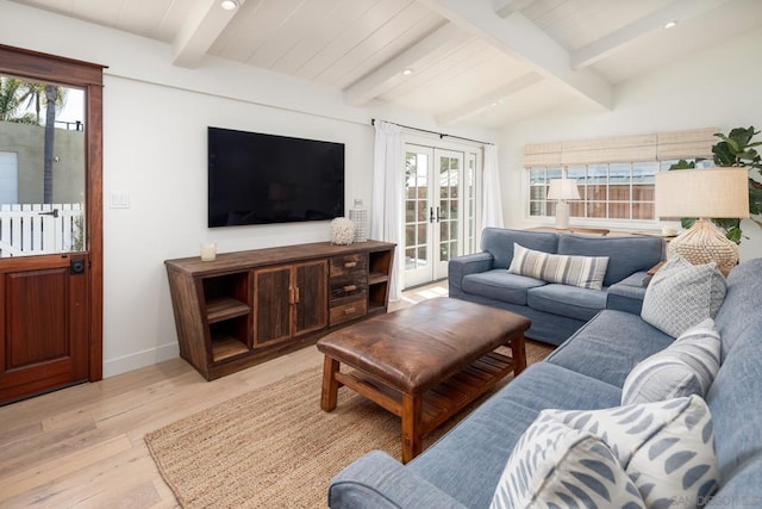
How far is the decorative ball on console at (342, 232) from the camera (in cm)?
377.5
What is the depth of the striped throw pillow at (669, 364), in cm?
111.0
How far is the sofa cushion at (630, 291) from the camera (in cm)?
256.1
